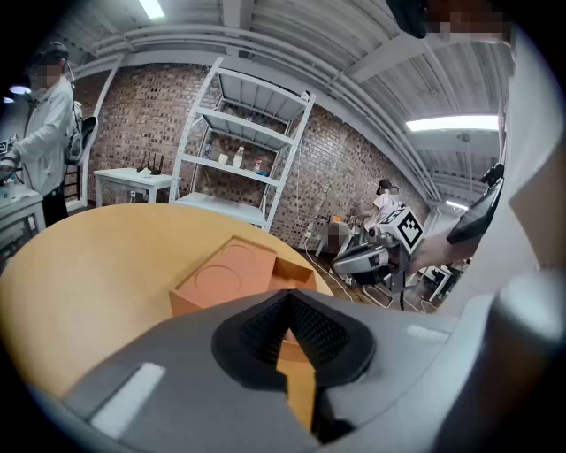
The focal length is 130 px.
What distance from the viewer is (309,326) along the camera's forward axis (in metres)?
0.08

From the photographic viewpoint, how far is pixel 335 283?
1.89 metres

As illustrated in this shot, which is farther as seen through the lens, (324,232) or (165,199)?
(324,232)

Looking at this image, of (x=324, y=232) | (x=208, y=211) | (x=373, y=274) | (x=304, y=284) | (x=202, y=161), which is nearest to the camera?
(x=373, y=274)

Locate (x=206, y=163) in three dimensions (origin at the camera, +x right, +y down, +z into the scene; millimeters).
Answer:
(-684, -536, 1006)

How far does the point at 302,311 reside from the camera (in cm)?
8.7

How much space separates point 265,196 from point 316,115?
1.54 m

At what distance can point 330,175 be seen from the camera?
7.023 feet

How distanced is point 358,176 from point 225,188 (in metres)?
2.34

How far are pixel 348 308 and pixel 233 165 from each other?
1.35 metres

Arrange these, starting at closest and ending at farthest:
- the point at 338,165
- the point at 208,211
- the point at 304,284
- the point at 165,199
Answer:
the point at 304,284 < the point at 208,211 < the point at 165,199 < the point at 338,165

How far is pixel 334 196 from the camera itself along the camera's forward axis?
230.3 cm

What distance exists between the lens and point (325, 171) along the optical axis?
6.863 feet

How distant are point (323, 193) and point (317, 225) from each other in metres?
0.59

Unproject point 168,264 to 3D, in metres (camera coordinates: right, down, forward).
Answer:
(-0.302, 0.105, 0.273)

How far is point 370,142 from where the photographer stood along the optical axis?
2.11 metres

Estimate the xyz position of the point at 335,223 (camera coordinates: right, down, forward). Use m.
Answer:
(0.918, -0.022, 2.337)

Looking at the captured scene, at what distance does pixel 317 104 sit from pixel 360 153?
1.16 m

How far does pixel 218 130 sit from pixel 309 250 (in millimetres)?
2454

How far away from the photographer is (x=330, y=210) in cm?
237.6

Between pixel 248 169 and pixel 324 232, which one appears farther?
pixel 324 232

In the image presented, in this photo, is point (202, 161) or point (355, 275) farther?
point (202, 161)

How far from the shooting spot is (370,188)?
2.46 m
